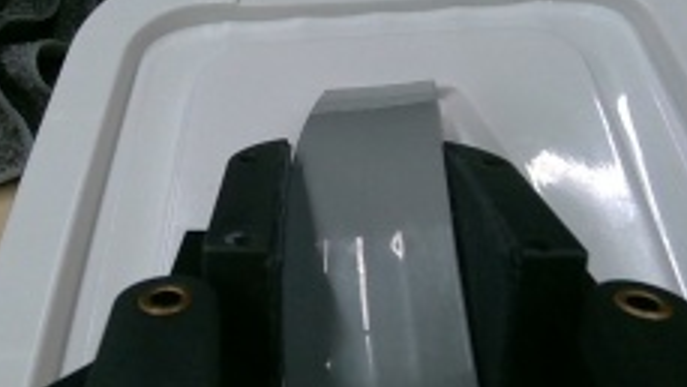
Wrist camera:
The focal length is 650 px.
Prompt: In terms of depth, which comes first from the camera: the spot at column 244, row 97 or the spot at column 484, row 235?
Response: spot at column 484, row 235

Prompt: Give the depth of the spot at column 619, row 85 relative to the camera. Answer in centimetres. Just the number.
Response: 16.2

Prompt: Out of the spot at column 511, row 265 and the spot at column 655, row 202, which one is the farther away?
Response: spot at column 655, row 202

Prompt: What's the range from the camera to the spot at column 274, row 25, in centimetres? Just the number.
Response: 17.5

